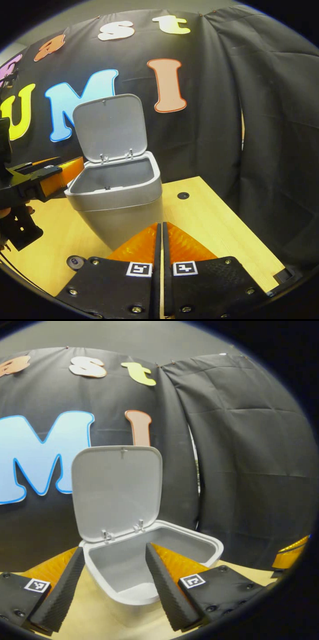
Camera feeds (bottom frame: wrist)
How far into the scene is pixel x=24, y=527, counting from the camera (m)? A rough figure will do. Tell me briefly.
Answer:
About 0.28 m from the camera.
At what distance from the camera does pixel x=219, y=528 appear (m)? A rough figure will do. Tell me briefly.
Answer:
Close to 0.76 m.
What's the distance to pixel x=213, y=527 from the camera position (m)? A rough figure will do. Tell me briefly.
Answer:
Roughly 0.78 m from the viewpoint.
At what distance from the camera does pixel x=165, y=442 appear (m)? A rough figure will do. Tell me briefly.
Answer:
That's 0.86 m.
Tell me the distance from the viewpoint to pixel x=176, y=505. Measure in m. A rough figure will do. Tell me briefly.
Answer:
Approximately 0.84 m.
